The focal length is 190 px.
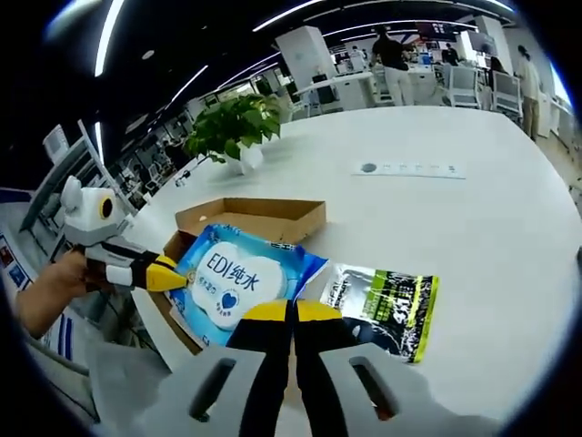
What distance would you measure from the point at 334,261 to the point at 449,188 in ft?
0.92

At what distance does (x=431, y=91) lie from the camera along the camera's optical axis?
1.63 m

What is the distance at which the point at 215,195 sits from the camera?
68.3cm

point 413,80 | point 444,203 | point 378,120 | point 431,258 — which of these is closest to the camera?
point 431,258

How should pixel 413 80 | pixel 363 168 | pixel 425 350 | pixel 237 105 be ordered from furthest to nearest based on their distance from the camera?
pixel 413 80 → pixel 237 105 → pixel 363 168 → pixel 425 350

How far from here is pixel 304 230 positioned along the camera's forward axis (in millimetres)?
272

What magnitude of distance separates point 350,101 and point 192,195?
9.125 feet

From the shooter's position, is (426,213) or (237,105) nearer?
(426,213)

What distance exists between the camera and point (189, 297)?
0.16 m

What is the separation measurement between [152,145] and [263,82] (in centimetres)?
416.7

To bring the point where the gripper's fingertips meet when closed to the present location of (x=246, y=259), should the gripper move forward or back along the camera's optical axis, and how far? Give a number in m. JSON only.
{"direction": "forward", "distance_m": 0.034}

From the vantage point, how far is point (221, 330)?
0.13 meters

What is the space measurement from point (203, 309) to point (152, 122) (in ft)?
23.14

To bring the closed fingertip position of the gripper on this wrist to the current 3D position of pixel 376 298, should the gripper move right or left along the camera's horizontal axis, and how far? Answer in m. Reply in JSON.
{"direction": "right", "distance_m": 0.099}

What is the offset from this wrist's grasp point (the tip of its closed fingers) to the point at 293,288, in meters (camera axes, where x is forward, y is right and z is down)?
(0.002, -0.010, -0.004)

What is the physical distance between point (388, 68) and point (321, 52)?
11.255ft

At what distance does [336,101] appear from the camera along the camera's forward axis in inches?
159.21

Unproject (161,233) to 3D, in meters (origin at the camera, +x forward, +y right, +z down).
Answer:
(0.662, -0.542, 0.077)

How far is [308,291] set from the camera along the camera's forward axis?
0.883ft

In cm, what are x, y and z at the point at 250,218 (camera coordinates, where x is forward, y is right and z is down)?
(42.7, -9.4, 0.7)

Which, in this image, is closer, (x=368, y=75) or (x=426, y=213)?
(x=426, y=213)

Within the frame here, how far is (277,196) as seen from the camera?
0.50 m

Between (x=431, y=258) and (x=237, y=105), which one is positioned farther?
(x=237, y=105)

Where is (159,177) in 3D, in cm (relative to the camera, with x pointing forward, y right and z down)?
(423.5, -359.1, -103.0)

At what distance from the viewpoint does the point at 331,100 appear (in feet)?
13.49

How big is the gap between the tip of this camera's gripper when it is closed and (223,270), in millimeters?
84

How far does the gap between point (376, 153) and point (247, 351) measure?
53.1 centimetres
